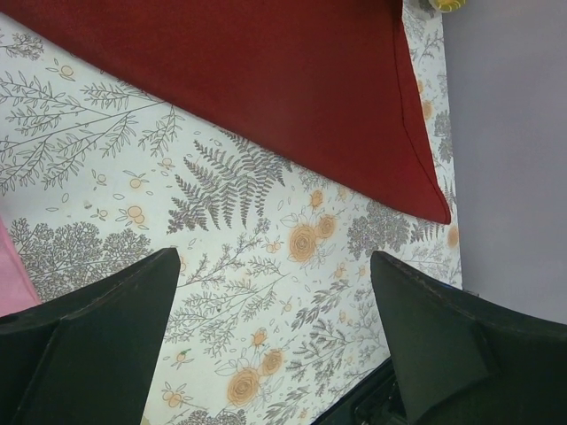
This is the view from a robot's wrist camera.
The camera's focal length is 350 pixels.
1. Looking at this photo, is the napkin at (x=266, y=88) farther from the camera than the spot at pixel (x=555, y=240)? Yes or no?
No
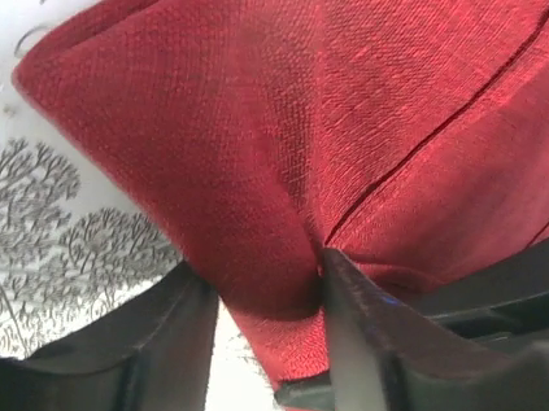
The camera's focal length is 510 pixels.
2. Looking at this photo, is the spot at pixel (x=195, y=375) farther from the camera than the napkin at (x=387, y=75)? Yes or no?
No
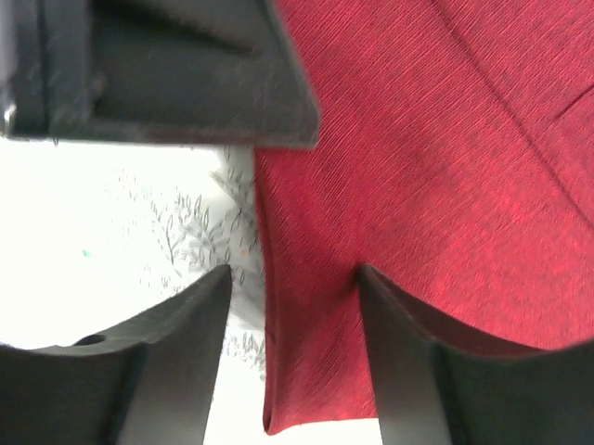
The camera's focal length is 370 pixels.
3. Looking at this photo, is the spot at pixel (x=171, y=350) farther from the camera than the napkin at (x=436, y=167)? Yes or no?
No
